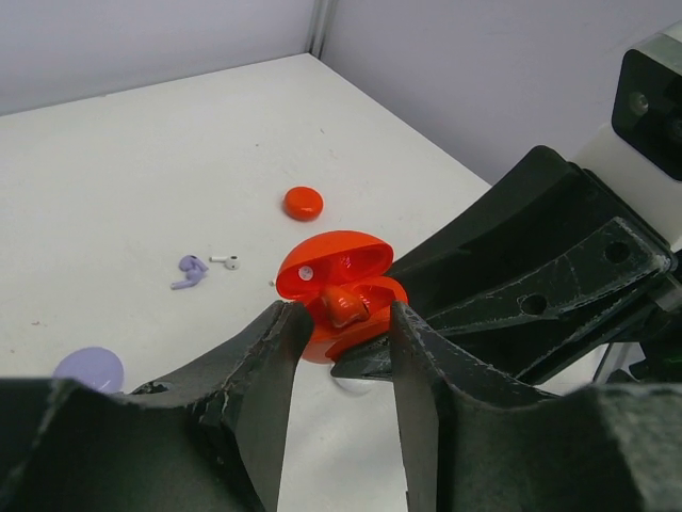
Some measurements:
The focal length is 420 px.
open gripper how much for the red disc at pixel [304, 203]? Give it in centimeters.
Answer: ~4.8 cm
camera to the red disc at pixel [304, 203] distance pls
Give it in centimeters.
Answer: ~51.1 cm
